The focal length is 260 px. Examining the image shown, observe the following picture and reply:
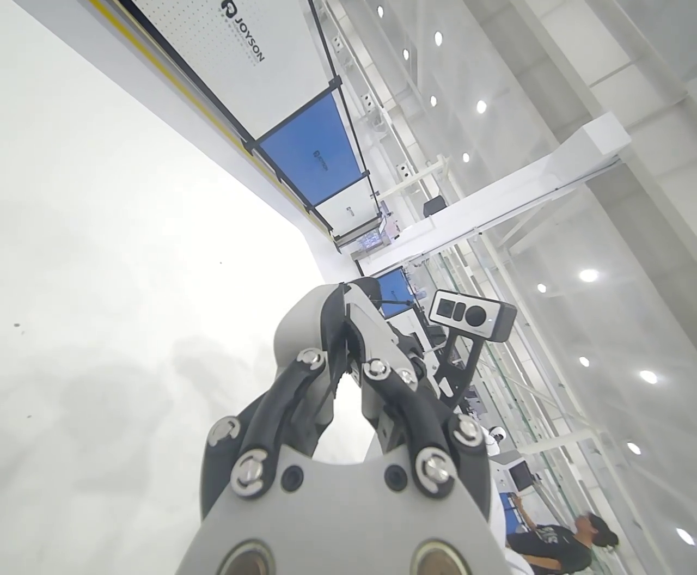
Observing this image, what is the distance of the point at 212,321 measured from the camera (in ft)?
0.896

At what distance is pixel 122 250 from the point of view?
0.210m

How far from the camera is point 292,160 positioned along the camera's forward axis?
2240 millimetres

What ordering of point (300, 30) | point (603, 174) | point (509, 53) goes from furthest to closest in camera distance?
point (509, 53)
point (603, 174)
point (300, 30)

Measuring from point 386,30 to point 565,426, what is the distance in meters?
7.519

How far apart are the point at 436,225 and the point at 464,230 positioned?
310 millimetres

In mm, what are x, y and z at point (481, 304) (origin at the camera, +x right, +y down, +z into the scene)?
(117, 1, 206)

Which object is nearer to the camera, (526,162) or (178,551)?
(178,551)

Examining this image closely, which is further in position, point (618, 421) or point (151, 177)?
point (618, 421)

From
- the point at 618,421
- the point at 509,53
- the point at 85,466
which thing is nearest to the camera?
the point at 85,466

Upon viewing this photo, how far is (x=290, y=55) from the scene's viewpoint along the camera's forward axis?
1.528 m

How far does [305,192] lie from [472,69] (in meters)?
2.802

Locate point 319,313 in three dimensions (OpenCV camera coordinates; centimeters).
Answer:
(-1.0, 0.5, 10.9)

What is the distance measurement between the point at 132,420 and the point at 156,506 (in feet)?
0.188

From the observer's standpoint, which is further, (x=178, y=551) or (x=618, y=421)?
(x=618, y=421)

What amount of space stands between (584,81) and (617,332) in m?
2.632

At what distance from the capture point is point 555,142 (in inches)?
98.79

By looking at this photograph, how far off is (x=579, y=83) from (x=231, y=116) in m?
3.043

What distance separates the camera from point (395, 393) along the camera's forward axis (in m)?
0.079

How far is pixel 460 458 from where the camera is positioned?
0.062 meters

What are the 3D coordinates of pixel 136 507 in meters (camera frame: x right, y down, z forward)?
(-0.125, 0.125, 0.144)

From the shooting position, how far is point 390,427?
8.1cm

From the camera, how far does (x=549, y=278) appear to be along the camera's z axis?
11.305 ft
